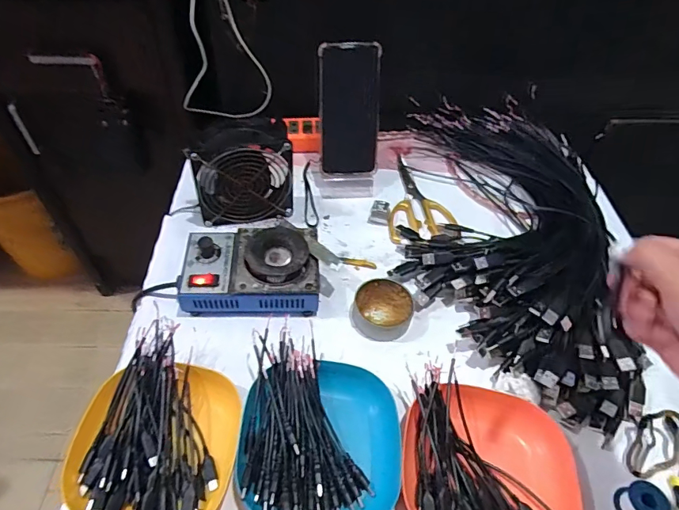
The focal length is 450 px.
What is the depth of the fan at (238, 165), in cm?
56.7
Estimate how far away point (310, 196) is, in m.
0.627
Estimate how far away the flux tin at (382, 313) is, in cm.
49.8
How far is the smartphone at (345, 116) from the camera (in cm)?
60.3
